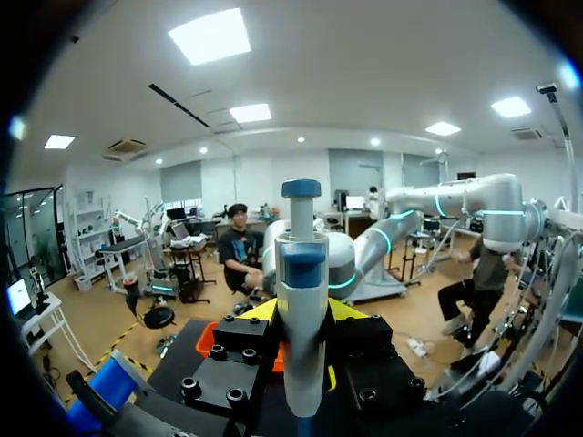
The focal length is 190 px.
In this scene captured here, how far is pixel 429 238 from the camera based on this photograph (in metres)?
2.205

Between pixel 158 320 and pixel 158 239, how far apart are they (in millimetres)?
1631

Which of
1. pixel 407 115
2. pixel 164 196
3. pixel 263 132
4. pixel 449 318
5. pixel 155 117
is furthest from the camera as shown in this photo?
pixel 164 196

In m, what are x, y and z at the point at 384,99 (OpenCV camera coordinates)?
(1.220, -1.868, 2.169)

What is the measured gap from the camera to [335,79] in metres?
1.775

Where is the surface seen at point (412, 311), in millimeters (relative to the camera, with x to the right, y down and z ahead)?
(1229, 929, 1741)

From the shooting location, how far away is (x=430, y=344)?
1189 mm

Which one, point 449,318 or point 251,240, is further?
point 251,240

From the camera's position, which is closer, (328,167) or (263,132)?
(263,132)

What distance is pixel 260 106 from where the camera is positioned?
7.845 feet

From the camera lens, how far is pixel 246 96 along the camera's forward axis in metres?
2.088

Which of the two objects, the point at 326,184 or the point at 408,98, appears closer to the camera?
the point at 408,98

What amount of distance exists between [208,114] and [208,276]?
2.666 m

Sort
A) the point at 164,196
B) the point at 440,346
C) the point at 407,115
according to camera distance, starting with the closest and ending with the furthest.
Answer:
1. the point at 440,346
2. the point at 407,115
3. the point at 164,196

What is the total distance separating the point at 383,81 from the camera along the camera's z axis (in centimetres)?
168.4

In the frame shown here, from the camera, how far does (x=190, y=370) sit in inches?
16.03

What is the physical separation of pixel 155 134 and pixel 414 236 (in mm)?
4436

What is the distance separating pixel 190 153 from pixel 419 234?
4986 mm

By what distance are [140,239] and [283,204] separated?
3.674m

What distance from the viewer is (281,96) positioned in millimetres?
2187

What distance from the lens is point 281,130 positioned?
3.400 meters

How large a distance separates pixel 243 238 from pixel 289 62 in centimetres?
196.2

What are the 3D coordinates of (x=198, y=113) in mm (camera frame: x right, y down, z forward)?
(-1546, -1725, 2234)
